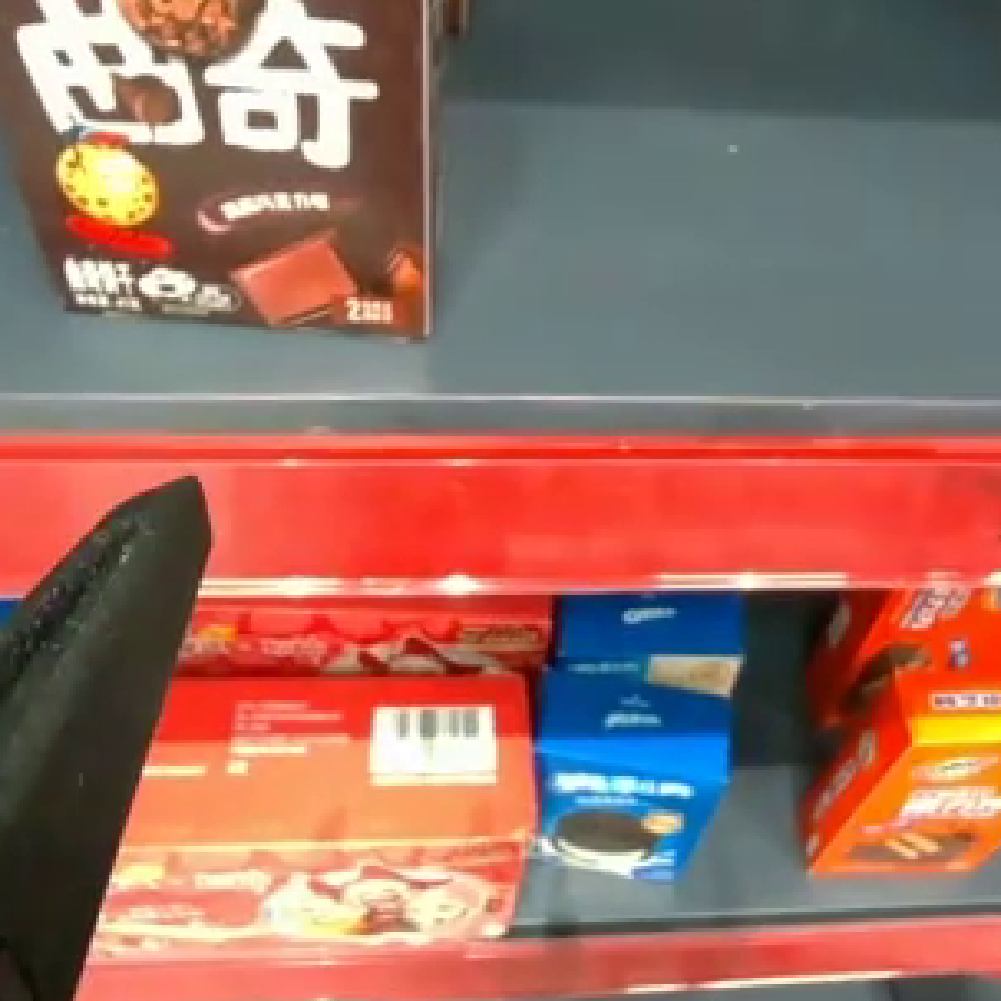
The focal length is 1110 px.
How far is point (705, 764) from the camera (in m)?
0.534
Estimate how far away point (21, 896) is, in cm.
8.3
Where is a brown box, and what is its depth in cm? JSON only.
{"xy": [199, 147], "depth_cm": 22.2}
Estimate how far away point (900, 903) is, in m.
0.640
